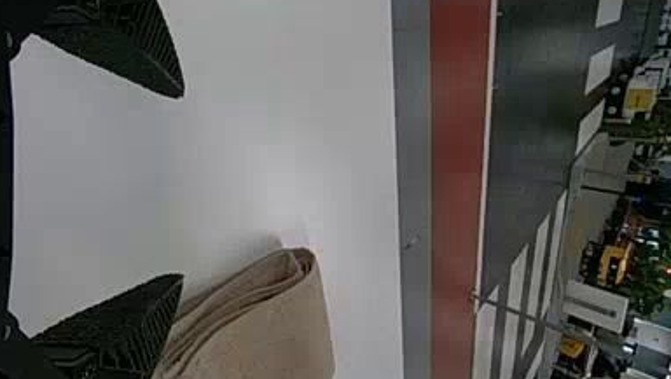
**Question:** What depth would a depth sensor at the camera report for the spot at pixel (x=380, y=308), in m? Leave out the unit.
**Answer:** 0.59

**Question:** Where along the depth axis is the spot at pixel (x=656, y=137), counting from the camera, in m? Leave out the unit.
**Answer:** 6.98

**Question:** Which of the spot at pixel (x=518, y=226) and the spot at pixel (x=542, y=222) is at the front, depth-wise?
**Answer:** spot at pixel (x=518, y=226)

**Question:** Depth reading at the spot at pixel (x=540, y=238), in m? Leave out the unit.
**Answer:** 5.28

